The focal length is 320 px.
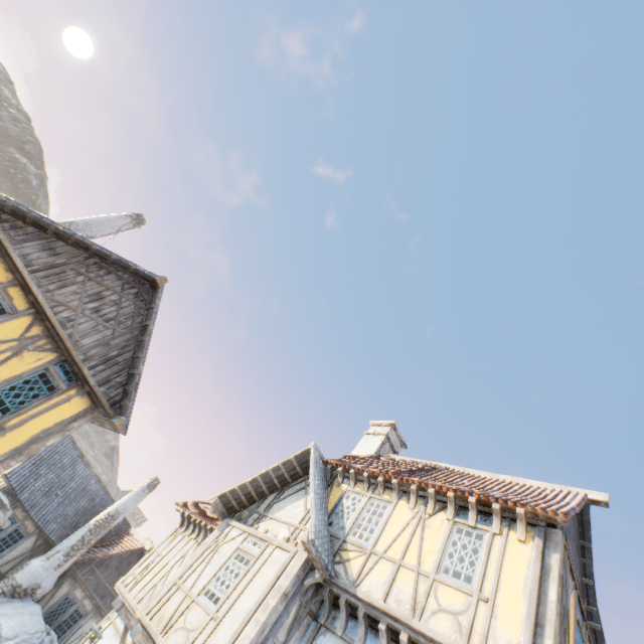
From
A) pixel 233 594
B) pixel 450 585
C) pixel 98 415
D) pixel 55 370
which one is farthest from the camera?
pixel 98 415

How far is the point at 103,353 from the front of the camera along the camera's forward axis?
9297 mm

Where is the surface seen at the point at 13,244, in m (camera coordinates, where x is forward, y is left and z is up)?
(8.19, 7.84, 1.98)

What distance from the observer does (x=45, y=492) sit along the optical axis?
656 inches

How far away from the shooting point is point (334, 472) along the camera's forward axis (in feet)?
35.7

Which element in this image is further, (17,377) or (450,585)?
(17,377)

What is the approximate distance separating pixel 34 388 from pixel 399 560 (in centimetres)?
1000

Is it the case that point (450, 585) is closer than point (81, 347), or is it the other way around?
point (450, 585)

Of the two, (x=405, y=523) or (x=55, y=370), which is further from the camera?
(x=55, y=370)

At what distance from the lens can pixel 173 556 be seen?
11.8m

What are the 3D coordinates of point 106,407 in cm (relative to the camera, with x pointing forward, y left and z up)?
(918, 615, -242)

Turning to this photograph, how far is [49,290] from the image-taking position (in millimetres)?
8625

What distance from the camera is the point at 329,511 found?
371 inches

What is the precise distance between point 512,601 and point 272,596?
488cm

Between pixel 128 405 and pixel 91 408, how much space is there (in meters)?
1.10

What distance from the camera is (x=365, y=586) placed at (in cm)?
716

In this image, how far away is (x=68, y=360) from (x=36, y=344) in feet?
2.69

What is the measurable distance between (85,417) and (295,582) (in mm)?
7101

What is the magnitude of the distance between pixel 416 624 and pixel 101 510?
67.7 ft

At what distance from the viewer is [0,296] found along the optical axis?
319 inches

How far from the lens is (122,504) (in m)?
18.0

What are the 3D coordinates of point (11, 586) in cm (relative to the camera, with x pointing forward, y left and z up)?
(1438, 1386, -1179)

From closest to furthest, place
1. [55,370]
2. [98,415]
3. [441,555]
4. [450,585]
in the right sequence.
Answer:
[450,585]
[441,555]
[55,370]
[98,415]
